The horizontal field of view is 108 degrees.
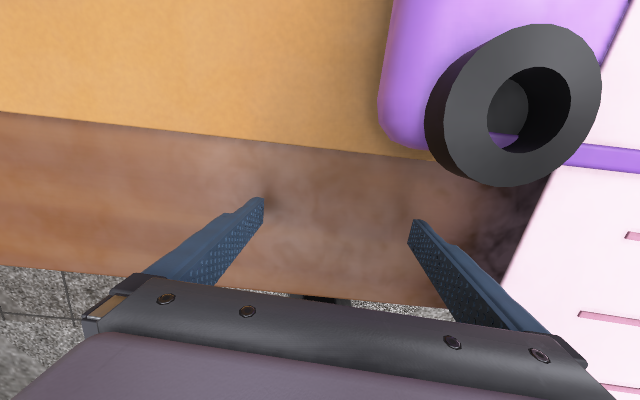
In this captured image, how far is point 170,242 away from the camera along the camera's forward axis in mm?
239

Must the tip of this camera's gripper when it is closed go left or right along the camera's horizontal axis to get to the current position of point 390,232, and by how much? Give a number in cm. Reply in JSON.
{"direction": "right", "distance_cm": 5.6}

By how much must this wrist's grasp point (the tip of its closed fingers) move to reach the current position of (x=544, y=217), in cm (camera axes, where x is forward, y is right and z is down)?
(-6.5, 12.1, -0.8)

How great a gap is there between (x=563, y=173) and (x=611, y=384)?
184mm

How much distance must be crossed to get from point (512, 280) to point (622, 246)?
0.067 metres

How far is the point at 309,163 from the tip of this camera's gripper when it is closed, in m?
0.058

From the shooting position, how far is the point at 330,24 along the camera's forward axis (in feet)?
0.595

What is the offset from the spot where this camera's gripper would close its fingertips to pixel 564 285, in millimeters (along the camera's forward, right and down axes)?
(-51, 148, 38)

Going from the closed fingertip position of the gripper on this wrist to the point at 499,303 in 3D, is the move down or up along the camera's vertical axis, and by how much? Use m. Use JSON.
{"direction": "down", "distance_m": 0.027}

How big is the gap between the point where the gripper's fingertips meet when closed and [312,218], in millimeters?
32

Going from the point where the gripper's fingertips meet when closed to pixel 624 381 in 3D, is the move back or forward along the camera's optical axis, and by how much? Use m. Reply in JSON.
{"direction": "back", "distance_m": 0.027}

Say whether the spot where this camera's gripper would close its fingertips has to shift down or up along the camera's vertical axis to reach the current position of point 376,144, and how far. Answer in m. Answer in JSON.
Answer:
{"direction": "up", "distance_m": 0.067}

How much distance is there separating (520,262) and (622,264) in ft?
0.215

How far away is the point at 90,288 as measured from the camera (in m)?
1.136

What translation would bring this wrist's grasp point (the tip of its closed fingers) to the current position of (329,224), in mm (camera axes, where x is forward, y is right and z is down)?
(25, -5, 6)

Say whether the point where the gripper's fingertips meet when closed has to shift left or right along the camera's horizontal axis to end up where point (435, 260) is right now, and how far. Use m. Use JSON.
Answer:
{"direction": "right", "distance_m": 0.061}

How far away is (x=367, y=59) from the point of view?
18.8cm

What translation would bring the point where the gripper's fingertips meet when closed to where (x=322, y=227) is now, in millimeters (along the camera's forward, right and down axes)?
(26, -12, 9)

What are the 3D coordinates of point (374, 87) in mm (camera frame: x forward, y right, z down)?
(193, 45, -93)

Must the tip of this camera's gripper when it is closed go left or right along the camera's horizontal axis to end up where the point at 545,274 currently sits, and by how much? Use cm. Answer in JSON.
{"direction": "right", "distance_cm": 13.3}
